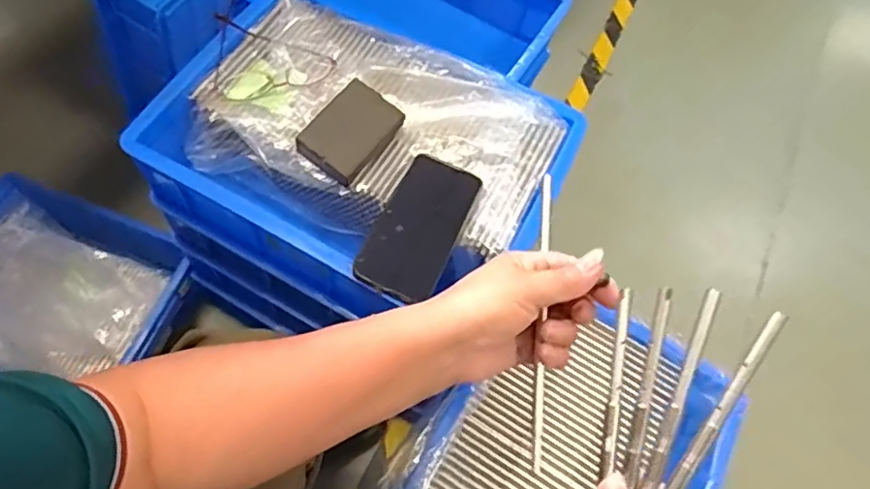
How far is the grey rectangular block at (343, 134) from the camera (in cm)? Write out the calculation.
Edges: (382, 95), (319, 169)
Actual size ≈ 10.1 cm
Apparent size = √((382 - 319)² + (169 - 95)²) = 97 px
Focal length ≈ 580 px
Depth = focal length × actual size / apparent size = 580 × 10.1 / 97 = 60.4 cm
